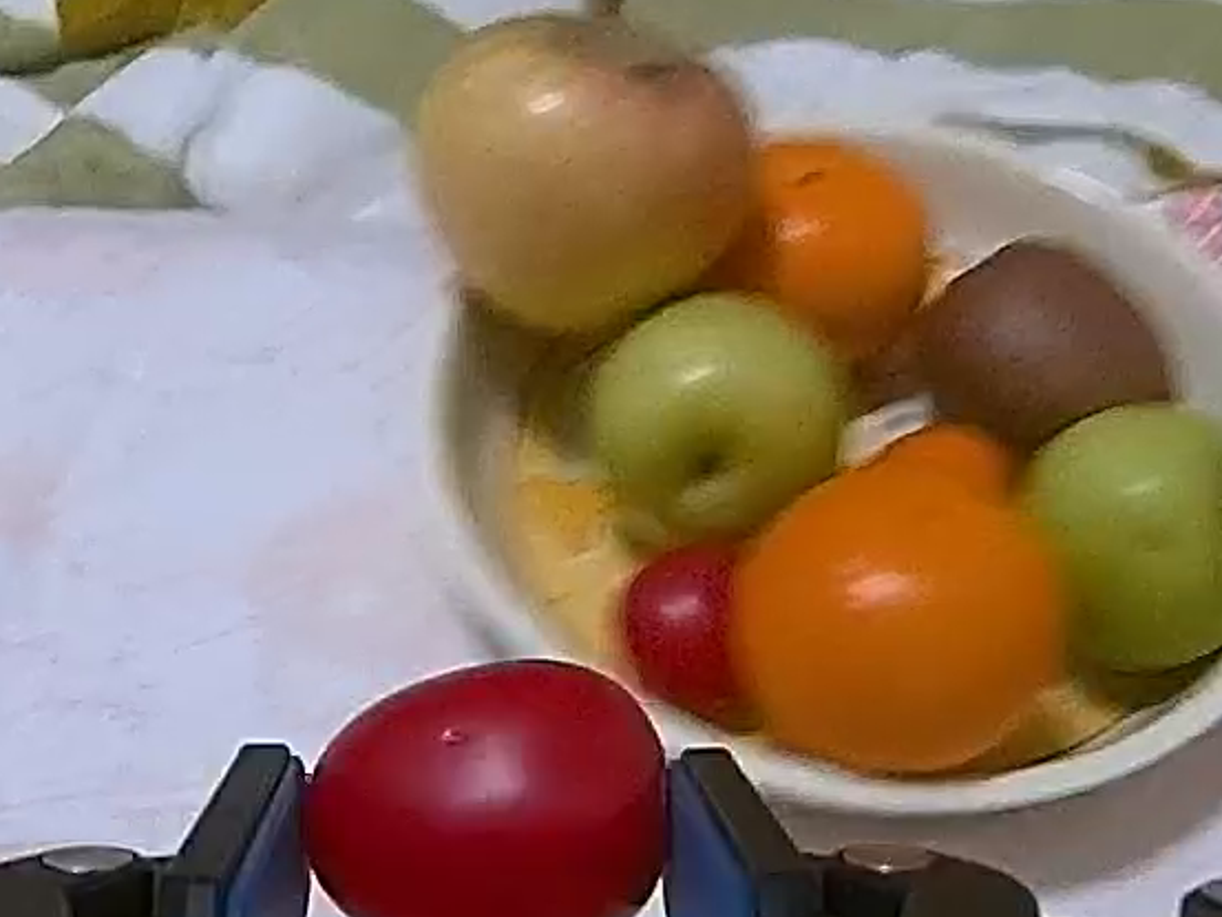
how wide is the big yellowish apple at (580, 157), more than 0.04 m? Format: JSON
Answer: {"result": true}
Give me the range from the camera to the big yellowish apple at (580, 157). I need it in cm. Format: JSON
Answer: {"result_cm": 32.9}
